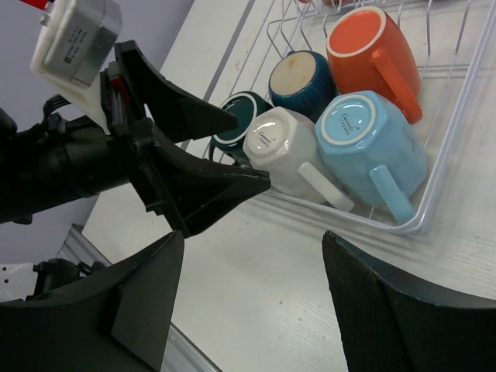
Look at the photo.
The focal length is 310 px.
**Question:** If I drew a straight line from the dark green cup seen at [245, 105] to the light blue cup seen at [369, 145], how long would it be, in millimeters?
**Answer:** 178mm

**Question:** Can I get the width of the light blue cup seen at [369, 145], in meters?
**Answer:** 0.072m

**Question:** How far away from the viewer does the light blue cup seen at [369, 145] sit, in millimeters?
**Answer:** 232mm

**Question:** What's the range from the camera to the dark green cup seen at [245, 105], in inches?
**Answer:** 14.3in

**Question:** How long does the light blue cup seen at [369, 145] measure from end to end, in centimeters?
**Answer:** 11.1cm

